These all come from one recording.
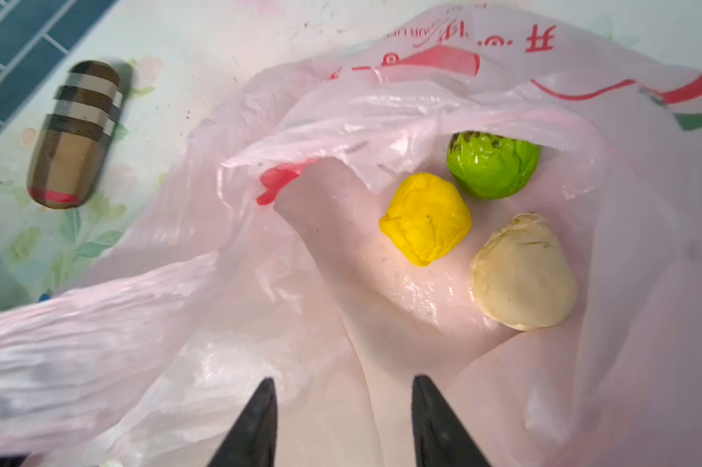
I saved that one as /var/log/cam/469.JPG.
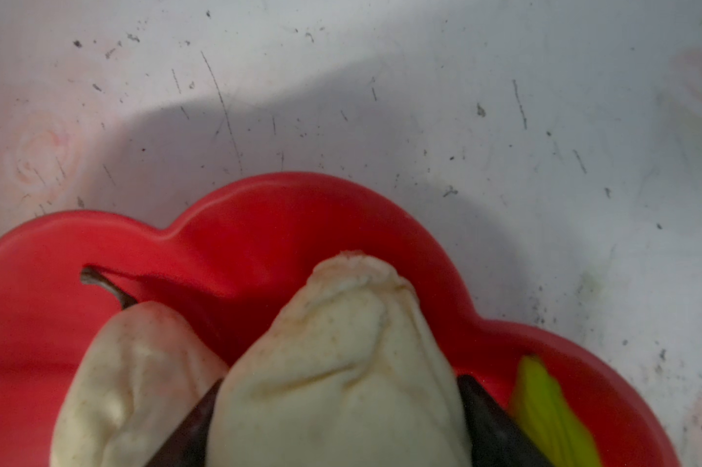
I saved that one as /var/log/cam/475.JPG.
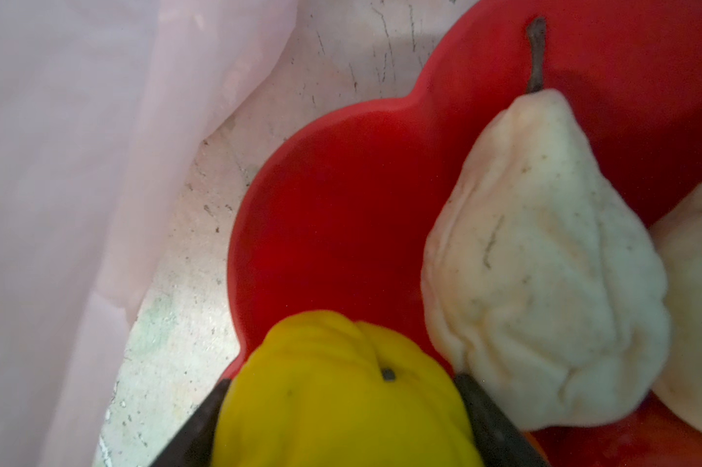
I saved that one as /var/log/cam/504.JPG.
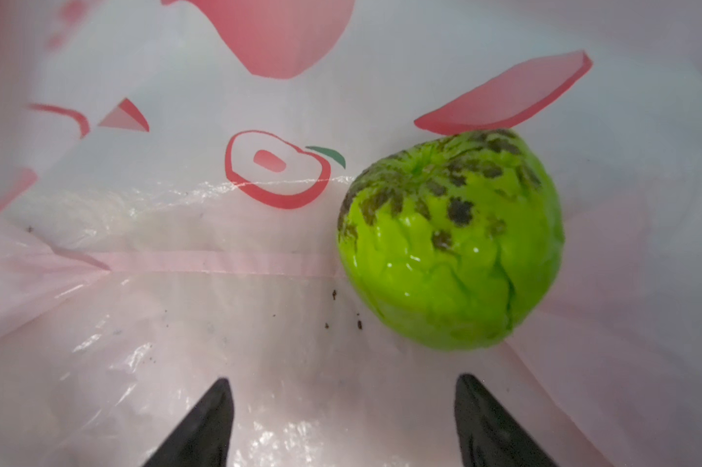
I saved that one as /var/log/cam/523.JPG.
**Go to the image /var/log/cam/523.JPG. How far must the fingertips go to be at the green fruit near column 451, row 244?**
52 millimetres

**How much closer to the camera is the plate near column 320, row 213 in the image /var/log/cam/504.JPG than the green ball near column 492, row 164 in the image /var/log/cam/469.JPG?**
131 millimetres

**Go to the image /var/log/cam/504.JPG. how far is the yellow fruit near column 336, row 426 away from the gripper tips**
31 millimetres

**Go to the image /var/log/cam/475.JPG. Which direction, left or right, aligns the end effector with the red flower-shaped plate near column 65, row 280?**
left

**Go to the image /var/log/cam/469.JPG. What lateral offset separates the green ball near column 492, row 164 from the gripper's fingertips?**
right 115 millimetres

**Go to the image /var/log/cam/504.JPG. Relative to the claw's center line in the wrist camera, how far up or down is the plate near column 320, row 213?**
up 34 millimetres

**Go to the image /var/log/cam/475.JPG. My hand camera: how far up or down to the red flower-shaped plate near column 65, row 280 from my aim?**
up 17 millimetres

